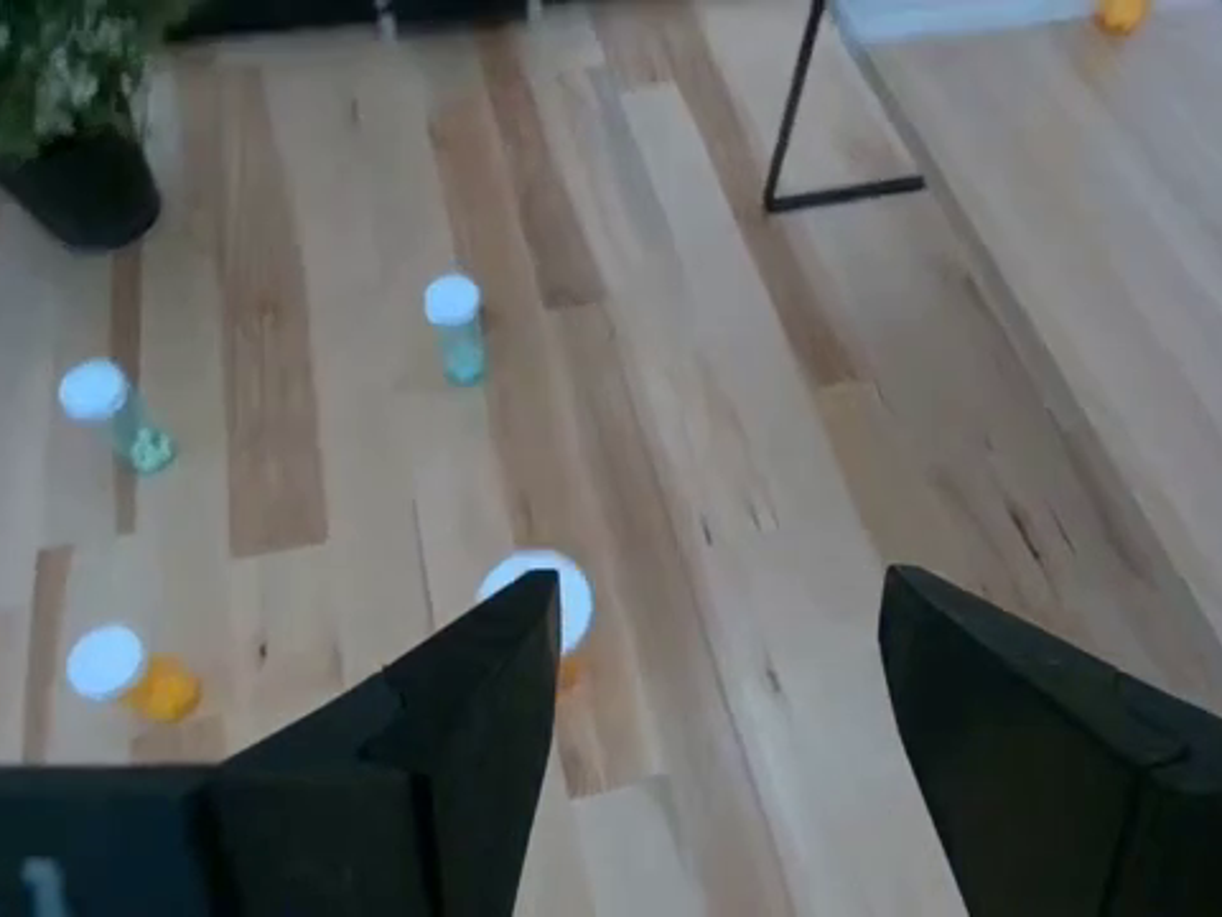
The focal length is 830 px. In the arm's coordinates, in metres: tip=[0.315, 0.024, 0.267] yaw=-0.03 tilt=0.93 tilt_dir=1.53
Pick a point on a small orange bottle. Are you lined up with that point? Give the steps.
Small orange bottle: at (113, 673)
Spot straight below the gripper: (663, 868)
Offset right in the picture ≈ -0.208 m
Offset up in the picture ≈ 0.055 m
Picture right, in the arm's axes = (cos(yaw), sin(yaw)) = (cos(-0.03), sin(-0.03)) = (1.000, -0.030)
Picture up, in the arm's axes = (-sin(yaw), cos(yaw)) = (0.030, 1.000)
Move = offset right * picture right + offset up * picture up = -0.208 * (1.000, -0.030) + 0.055 * (0.030, 1.000) = (-0.206, 0.061) m
New position = tip + move = (0.315, 0.024) + (-0.206, 0.061) = (0.109, 0.085) m
Length of the move = sqrt((-0.206)^2 + 0.061^2) = 0.215 m
Lined up (within 0.02 m)? 0.215 >= 0.02, so no
